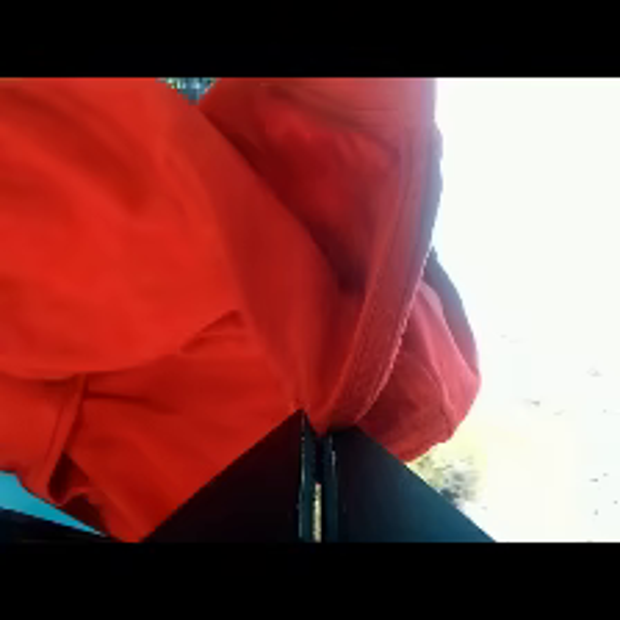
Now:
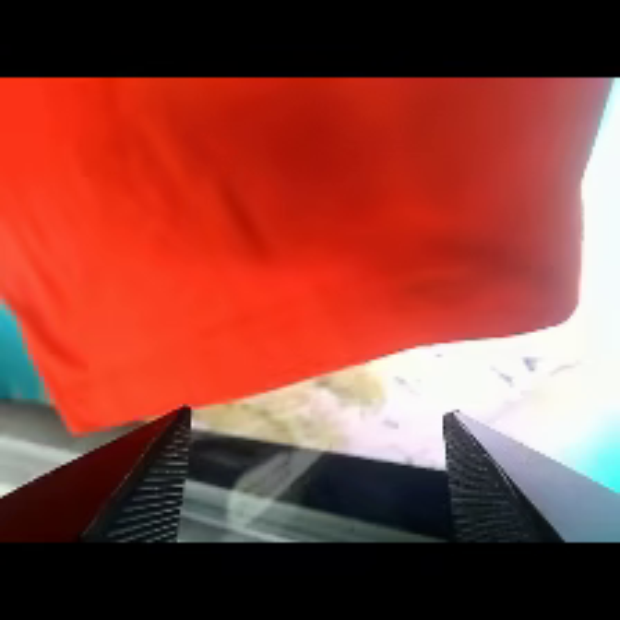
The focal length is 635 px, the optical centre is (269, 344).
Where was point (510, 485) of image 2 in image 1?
on the gripper
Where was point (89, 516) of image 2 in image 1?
on the gripper
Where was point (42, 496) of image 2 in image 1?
on the gripper
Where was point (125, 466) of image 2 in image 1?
on the gripper
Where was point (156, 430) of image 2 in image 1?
on the gripper
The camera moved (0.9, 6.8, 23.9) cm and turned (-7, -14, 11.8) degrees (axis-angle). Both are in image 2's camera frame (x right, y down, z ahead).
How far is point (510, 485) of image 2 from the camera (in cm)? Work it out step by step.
Match in image 1: it moves with the camera, so can't triangulate
Estimated depth ≈ 13.6 cm
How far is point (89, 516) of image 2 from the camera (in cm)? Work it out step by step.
Match in image 1: it moves with the camera, so can't triangulate
Estimated depth ≈ 12.0 cm
